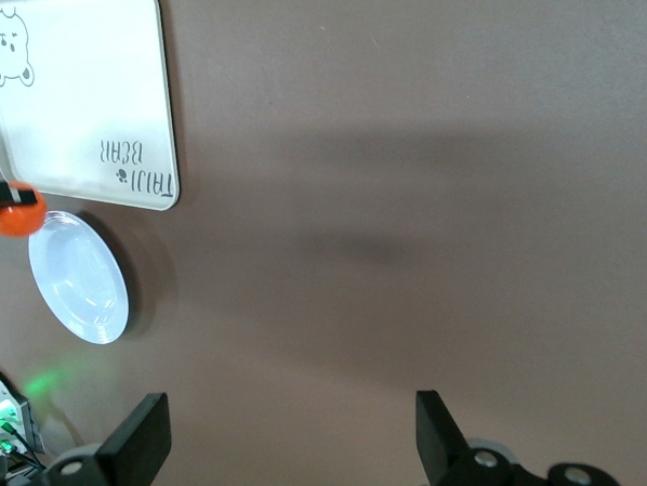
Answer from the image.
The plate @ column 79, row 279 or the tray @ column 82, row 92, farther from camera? plate
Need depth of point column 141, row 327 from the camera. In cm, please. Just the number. 65.9
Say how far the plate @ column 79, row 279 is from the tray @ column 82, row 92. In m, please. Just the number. 0.296
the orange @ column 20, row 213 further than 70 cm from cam nope
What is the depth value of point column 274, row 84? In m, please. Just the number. 0.433
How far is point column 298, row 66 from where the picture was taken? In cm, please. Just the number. 41.5
